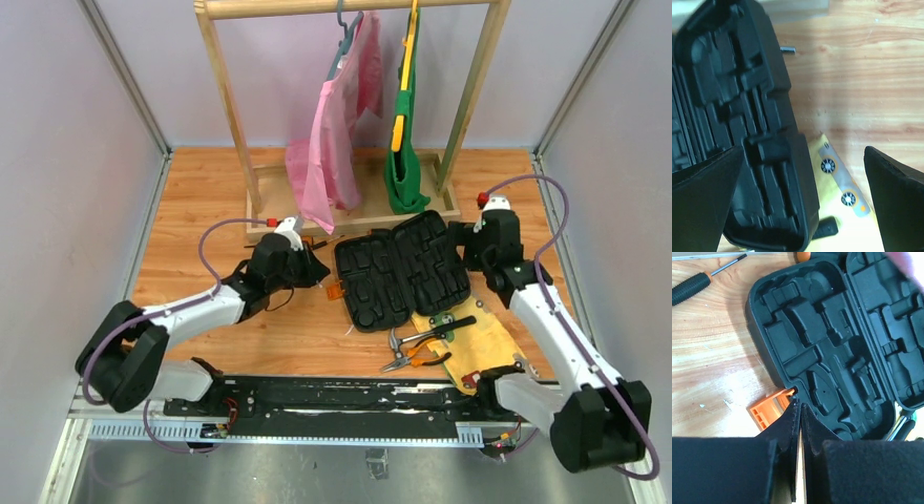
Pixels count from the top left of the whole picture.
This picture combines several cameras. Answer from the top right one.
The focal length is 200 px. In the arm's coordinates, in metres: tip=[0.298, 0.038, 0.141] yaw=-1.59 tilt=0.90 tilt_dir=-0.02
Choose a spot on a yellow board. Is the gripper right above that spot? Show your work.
Yellow board: at (853, 225)
Spot straight below the gripper: (804, 147)
Gap right in the image ≈ 0.060 m
Gap up in the image ≈ -0.105 m
Image right, in the arm's axes = (cos(yaw), sin(yaw)) = (cos(-1.59), sin(-1.59)) = (-0.019, -1.000)
Image up, in the arm's axes = (-sin(yaw), cos(yaw)) = (1.000, -0.019)
Move = gap right × image right + gap up × image up = 0.060 × (-0.019, -1.000) + (-0.105) × (1.000, -0.019) = (-0.106, -0.058) m
Goal = tip + move = (0.298, 0.038) + (-0.106, -0.058) = (0.192, -0.020) m
Distance to move = √((-0.106)² + (-0.058)²) = 0.121 m
Lined up (within 0.02 m)? 0.121 ≥ 0.02, so no
